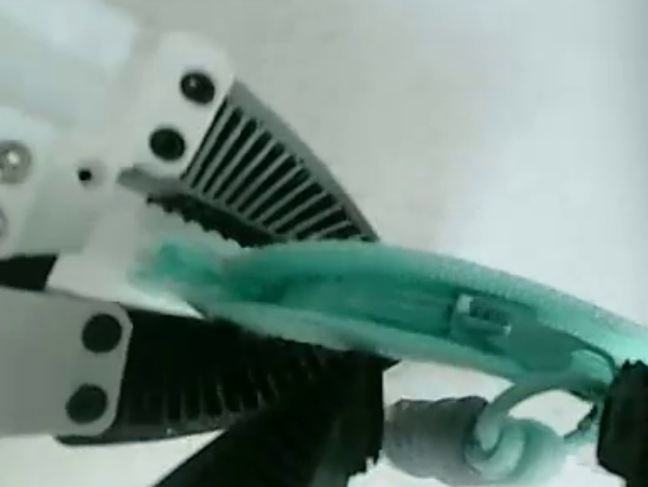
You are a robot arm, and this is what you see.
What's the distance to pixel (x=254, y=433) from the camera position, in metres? 0.111 metres.
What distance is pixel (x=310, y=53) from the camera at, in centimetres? 33.5 centimetres.
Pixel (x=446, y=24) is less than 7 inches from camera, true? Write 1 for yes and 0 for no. 0
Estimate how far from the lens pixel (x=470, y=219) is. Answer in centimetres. 35.7 centimetres.
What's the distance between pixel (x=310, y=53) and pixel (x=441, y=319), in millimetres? 222 millimetres.
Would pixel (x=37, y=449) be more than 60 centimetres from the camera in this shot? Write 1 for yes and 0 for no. 0
